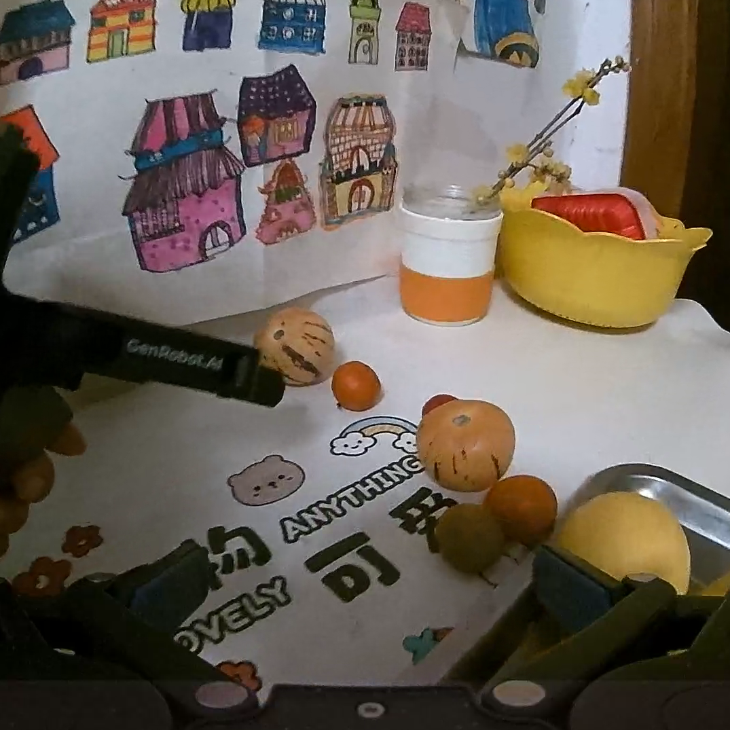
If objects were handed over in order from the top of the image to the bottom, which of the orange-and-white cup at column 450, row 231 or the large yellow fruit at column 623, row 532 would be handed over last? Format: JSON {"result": "the large yellow fruit"}
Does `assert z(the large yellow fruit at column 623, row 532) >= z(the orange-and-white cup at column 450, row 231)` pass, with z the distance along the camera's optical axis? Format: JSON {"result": "no"}
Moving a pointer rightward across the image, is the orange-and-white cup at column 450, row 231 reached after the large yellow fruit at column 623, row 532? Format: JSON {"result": "no"}
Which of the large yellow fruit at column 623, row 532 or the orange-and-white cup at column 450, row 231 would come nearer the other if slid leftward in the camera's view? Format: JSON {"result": "the large yellow fruit"}
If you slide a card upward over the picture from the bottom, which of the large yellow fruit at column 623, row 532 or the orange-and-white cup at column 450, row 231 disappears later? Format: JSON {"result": "the orange-and-white cup"}
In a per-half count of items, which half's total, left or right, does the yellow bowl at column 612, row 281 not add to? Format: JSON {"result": "left"}
